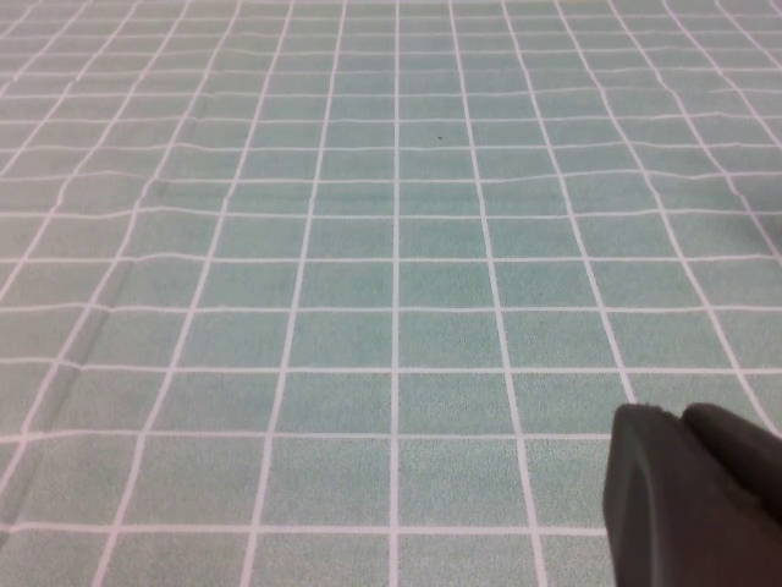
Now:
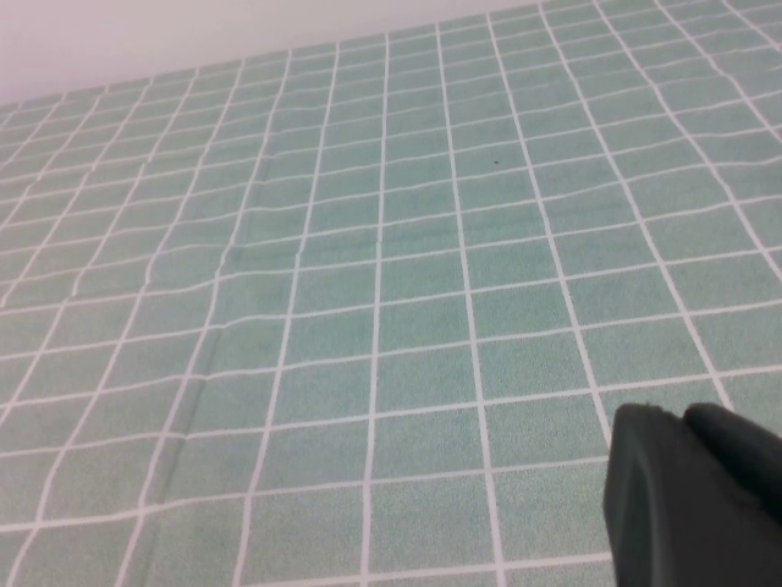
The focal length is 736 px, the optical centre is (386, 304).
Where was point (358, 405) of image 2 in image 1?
[270, 357]
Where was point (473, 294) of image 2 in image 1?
[401, 262]
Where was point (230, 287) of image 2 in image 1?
[148, 221]
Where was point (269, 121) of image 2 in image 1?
[211, 59]
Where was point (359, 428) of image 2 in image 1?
[269, 380]
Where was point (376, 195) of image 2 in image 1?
[316, 151]
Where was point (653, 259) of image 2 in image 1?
[579, 253]
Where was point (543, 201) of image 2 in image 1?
[481, 182]
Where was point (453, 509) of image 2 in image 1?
[355, 470]
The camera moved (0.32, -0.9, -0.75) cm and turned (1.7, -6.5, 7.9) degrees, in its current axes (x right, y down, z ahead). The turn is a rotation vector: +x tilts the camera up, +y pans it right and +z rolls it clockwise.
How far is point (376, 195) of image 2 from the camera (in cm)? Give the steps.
In image 1: (316, 151)
Lens distortion: small
Without the rotation = (316, 151) rotated by (-1.7, 6.5, -7.9) degrees = (381, 180)
Parallax in y = 180 - 195 = -15 px
Pixels from centre = 180 - 304 = -124 px
Depth = (focal length · move down - pixels from centre · move ahead) / parallax = (736 · (-0.9) - (-124) · (-0.75)) / (-15) = (-662.4 - 93) / (-15) = -755.4 / (-15) = 50.4 cm
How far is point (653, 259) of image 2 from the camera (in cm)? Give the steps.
In image 1: (579, 253)
Lens distortion: small
Without the rotation = (579, 253) rotated by (-1.7, 6.5, -7.9) degrees = (663, 241)
Parallax in y = 241 - 259 = -18 px
Pixels from centre = 241 - 304 = -63 px
Depth = (focal length · move down - pixels from centre · move ahead) / parallax = (736 · (-0.9) - (-63) · (-0.75)) / (-18) = (-662.4 - 47.25) / (-18) = -709.65 / (-18) = 39.4 cm
